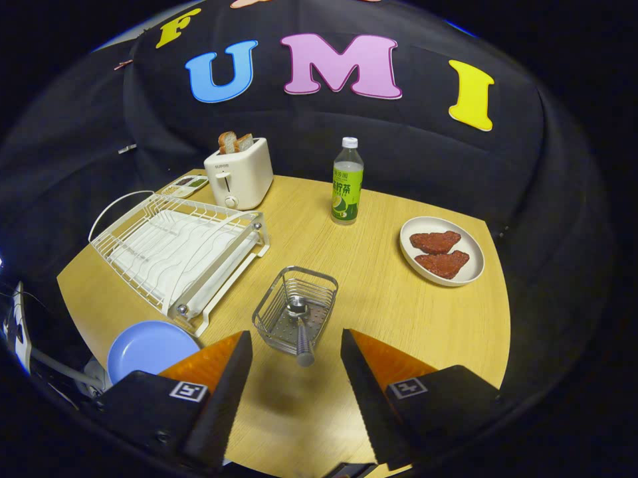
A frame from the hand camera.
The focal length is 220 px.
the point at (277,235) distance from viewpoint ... 45.0 centimetres
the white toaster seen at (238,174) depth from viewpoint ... 43.6 centimetres
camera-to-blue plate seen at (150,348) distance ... 21.6 centimetres
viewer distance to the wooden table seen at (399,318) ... 29.8 centimetres
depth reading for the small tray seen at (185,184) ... 62.2 centimetres
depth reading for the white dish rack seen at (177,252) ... 38.4 centimetres
